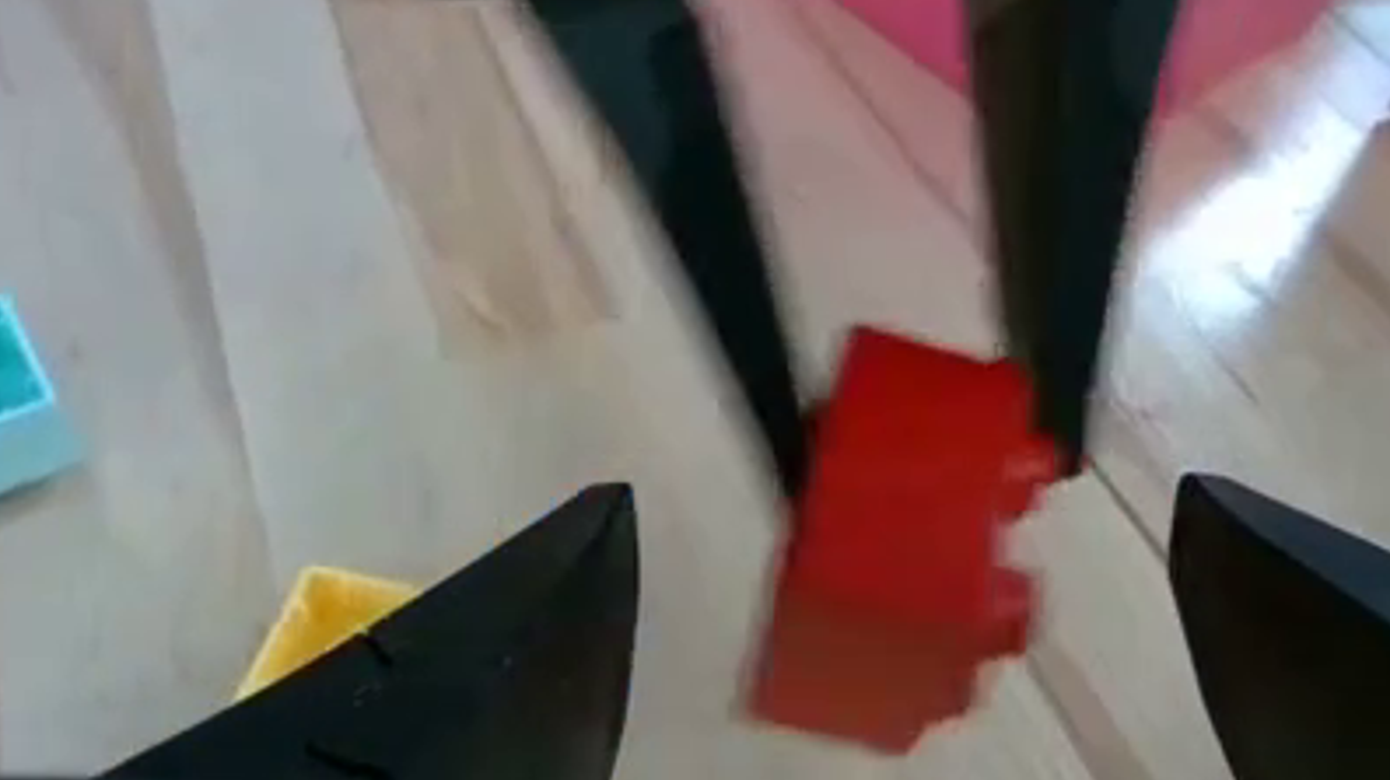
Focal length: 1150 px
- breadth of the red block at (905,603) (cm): 2.1
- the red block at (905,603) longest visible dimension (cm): 4.0
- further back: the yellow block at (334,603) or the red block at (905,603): yellow block
